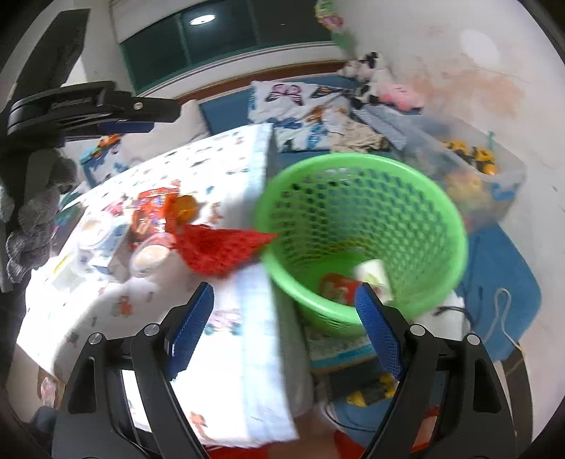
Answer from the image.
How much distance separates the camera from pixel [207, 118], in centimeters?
118.3 cm
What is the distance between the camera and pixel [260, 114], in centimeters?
110.8 cm
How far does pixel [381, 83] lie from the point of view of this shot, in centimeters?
89.5 cm
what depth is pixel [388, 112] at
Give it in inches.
34.2 in
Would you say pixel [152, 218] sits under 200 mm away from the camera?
No
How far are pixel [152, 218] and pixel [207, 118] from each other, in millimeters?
1182 mm
